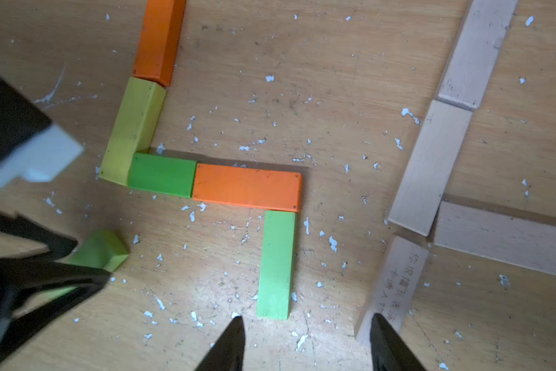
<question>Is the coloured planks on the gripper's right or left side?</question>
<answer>I'd say left.</answer>
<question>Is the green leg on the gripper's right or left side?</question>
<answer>I'd say left.</answer>
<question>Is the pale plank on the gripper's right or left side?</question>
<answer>I'd say right.</answer>
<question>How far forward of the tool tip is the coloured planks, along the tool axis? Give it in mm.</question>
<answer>105 millimeters from the fingertips.</answer>
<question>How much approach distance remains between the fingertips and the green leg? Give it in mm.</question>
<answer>The green leg: 76 millimeters.</answer>
